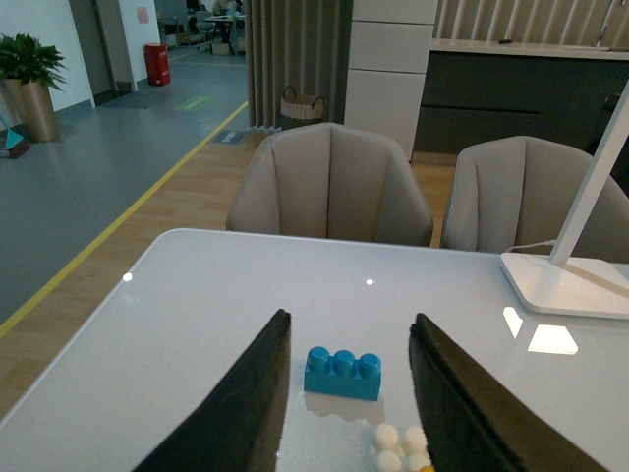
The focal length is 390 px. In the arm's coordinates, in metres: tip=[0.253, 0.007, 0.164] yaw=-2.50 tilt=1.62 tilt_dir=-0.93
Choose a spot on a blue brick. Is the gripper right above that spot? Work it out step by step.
Blue brick: pixel (344, 372)
Going straight down, the gripper lands: below the picture
Gap right in the picture ≈ 0.039 m
Gap up in the picture ≈ 0.266 m
Picture right, in the arm's axes = (cos(yaw), sin(yaw)) = (cos(-2.50), sin(-2.50)) = (-0.801, -0.598)
Picture up, in the arm's axes = (-sin(yaw), cos(yaw)) = (0.598, -0.801)
Move = gap right × picture right + gap up × picture up = 0.039 × (-0.801, -0.598) + 0.266 × (0.598, -0.801) = (0.128, -0.236) m
Goal = tip + move = (0.253, 0.007) + (0.128, -0.236) = (0.381, -0.229) m
Length of the move = √(0.128² + (-0.236)²) = 0.268 m
Lined up (within 0.02 m)? 0.268 ≥ 0.02, so no
